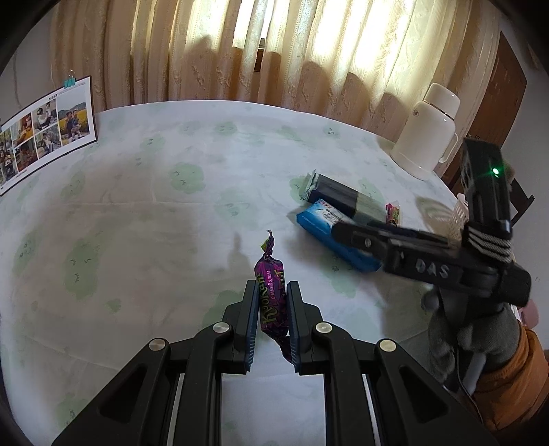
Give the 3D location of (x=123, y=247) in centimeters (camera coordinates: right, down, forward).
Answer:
(-14.3, 1.5, 16.4)

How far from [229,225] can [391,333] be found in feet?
0.63

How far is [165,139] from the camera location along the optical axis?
0.982ft

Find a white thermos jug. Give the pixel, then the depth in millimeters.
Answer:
(425,130), 345 millimeters

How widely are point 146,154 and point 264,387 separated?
328 millimetres

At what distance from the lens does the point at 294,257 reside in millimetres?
198

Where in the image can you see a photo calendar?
(45, 130)

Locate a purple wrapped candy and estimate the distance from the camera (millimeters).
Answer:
[272,292], 115 millimeters

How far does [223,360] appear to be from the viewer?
0.207 ft

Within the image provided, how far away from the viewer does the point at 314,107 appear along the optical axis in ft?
2.77

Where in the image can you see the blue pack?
[326, 233]

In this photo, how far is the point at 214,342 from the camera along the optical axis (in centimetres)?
6.7

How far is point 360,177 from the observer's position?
0.33 meters

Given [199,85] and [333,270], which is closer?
[333,270]

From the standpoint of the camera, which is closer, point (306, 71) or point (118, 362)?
point (118, 362)

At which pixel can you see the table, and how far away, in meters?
[172, 206], 0.209 meters

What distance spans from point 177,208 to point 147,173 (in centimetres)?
8.7

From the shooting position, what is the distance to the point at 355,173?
1.107ft

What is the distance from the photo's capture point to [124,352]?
107mm

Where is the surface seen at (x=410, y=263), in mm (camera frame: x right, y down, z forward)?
(82, 19, 106)

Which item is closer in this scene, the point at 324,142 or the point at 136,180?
the point at 136,180

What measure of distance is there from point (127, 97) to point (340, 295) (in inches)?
40.22

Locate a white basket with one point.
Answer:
(458, 216)
